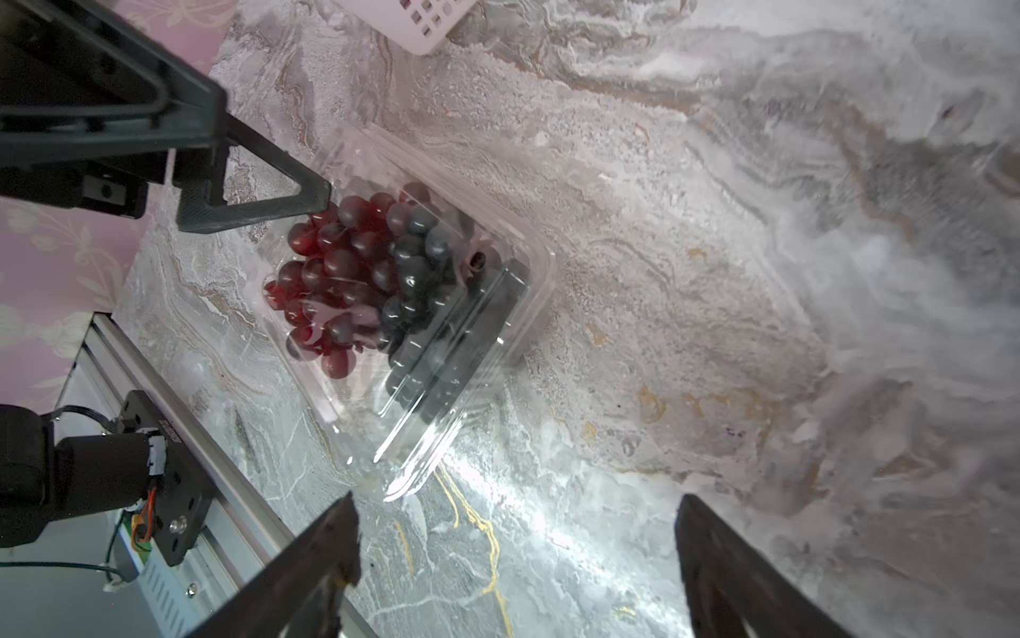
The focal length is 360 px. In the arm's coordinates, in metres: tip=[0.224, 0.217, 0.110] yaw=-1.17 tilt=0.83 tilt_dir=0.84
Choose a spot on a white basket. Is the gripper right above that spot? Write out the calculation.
White basket: at (416, 23)
Spot straight below the gripper: (595, 470)
Error right in the image ≈ -0.104 m
Error up in the image ≈ 0.281 m
Image right, in the arm's axes = (cos(yaw), sin(yaw)) = (cos(-1.17), sin(-1.17)) = (0.390, -0.921)
Image up, in the arm's axes = (-sin(yaw), cos(yaw)) = (0.921, 0.390)
Move = error right × image right + error up × image up = -0.104 × (0.390, -0.921) + 0.281 × (0.921, 0.390) = (0.218, 0.205) m
New position = tip + move = (0.224, 0.217) + (0.218, 0.205) = (0.442, 0.422) m
Length of the move = √(0.218² + 0.205²) = 0.299 m
Lined up (within 0.02 m)? 0.299 ≥ 0.02, so no
